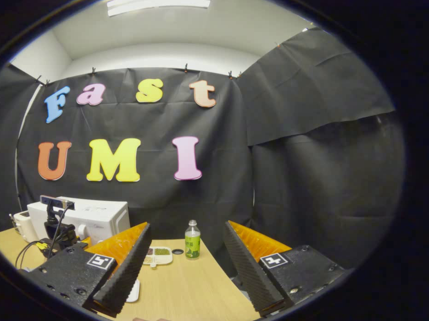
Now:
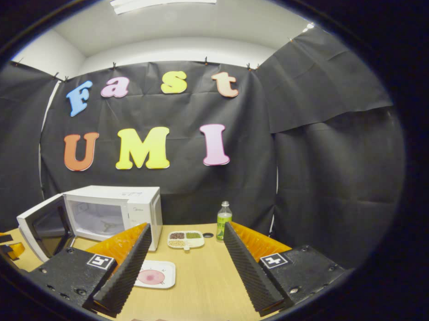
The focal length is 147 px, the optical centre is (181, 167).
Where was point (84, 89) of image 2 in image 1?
[61, 95]
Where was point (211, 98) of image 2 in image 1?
[187, 108]
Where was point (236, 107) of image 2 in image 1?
[212, 118]
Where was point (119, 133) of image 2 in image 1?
[91, 143]
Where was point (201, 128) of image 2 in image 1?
[173, 140]
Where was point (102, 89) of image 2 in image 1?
[78, 96]
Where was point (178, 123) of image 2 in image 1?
[151, 134]
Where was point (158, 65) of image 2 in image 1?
[135, 71]
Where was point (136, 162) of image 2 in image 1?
[106, 174]
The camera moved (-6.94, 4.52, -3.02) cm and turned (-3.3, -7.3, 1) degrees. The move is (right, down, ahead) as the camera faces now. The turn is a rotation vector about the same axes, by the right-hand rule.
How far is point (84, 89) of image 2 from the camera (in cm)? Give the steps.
Match in image 1: (61, 95)
Lens distortion: too large to triangulate
Depth by eye ≈ 82.7 cm
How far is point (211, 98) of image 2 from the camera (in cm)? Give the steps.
Match in image 1: (187, 108)
Lens distortion: too large to triangulate
Depth by eye ≈ 95.5 cm
